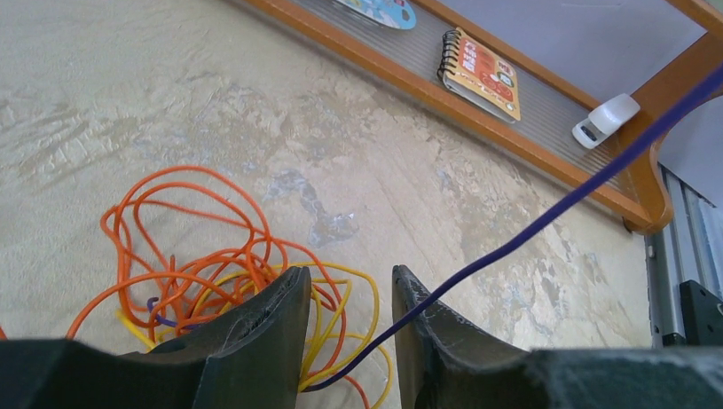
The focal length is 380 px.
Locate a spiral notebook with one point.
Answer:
(481, 71)

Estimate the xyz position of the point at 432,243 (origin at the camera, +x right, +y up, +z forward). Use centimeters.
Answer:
(4.7, -2.6, 24.9)

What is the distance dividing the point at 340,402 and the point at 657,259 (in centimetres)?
35.2

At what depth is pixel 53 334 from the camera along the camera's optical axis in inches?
5.66

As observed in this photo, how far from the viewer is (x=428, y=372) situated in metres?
0.063

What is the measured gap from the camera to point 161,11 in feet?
0.877

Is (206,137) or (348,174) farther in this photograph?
(348,174)

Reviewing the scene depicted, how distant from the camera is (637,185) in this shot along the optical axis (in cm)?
37.7

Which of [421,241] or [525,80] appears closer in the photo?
[421,241]

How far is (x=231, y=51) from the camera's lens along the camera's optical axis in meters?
0.274

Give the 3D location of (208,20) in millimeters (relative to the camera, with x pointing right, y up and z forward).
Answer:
(-112, 135, 282)

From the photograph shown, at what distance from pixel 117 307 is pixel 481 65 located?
348 millimetres

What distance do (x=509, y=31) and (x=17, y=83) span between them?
456 mm

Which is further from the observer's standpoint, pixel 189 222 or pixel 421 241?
pixel 421 241

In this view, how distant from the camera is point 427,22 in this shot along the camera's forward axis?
404mm

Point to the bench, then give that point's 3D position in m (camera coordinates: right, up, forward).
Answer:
(413,199), at (0.037, 0.004, 0.266)

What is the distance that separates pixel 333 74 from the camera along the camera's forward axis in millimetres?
309

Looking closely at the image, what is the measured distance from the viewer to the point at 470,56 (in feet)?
1.202

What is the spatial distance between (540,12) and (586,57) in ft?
0.258
